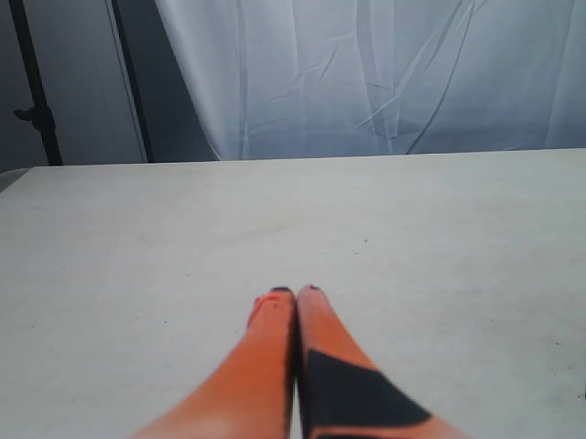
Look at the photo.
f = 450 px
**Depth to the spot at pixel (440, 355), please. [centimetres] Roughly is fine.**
Around 35 centimetres.

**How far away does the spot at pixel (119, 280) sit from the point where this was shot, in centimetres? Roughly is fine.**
Around 44 centimetres.

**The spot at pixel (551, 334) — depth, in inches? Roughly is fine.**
Around 14 inches.

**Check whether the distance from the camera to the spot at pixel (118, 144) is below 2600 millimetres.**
Yes.

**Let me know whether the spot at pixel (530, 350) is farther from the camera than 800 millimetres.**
No.

